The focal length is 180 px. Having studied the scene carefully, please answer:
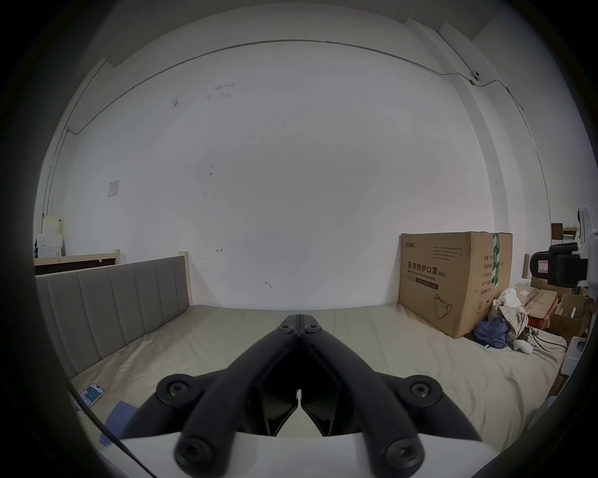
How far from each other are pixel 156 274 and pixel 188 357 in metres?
0.497

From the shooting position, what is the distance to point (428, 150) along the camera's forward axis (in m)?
1.121

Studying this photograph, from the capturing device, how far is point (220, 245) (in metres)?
1.114

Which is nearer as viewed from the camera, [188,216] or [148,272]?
[148,272]

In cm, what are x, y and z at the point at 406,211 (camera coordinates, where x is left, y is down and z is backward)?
(-78.1, -20.6, -112.7)

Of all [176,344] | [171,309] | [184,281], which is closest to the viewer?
[176,344]

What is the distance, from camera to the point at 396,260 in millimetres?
1131

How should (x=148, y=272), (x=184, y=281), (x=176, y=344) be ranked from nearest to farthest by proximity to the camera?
1. (x=176, y=344)
2. (x=148, y=272)
3. (x=184, y=281)

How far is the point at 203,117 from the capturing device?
3.627ft

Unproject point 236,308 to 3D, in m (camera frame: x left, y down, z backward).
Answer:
(0.429, 0.471, -1.106)

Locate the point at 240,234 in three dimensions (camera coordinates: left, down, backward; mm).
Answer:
(383, -32, -1116)

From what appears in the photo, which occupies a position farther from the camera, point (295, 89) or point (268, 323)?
point (295, 89)

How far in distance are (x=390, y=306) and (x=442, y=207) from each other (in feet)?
2.993

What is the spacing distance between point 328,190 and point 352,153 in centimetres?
34.1

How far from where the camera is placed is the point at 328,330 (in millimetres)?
808

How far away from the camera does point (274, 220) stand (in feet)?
3.670

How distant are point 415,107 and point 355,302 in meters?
1.830

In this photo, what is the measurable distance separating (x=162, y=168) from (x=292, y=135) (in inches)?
43.30

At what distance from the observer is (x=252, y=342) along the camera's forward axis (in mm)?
681

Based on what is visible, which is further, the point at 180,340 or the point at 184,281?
the point at 184,281

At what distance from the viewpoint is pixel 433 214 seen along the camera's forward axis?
3.702 feet

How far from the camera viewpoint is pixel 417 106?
3.645 feet

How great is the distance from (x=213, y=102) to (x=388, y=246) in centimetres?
184.3
